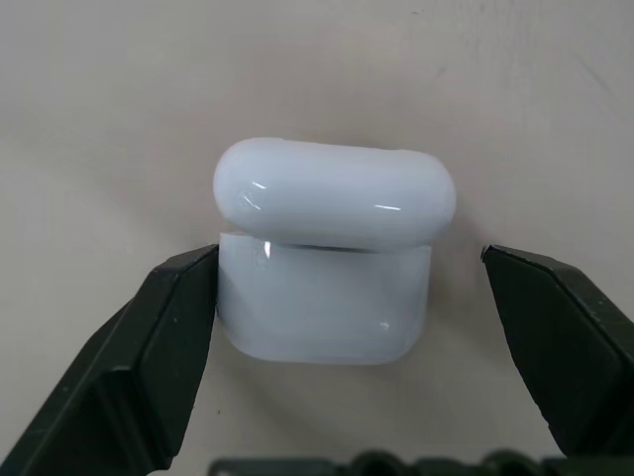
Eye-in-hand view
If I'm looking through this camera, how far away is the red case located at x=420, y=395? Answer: Not found.
Tell me how far into the scene pixel x=392, y=177 sits, measured from the camera. Answer: Roughly 7.6 centimeters.
Estimate the distance from the camera to pixel x=517, y=211. Answer: Roughly 10.1 centimeters.
Where in the image do you see a glossy white rounded plastic case, and how far from the camera (in cm)? Answer: x=332, y=264, 8.6 centimeters
